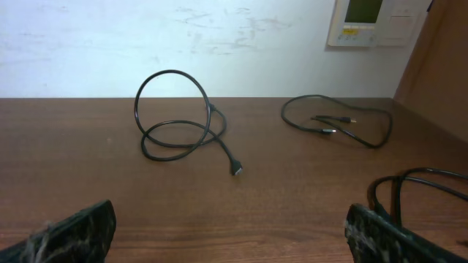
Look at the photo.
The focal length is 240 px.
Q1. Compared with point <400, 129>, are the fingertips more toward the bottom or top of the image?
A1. bottom

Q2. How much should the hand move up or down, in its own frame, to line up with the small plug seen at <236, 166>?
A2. 5.4 in down

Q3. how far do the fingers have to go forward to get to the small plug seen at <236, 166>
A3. 9.7 in

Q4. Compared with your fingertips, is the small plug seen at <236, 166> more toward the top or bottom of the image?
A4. top

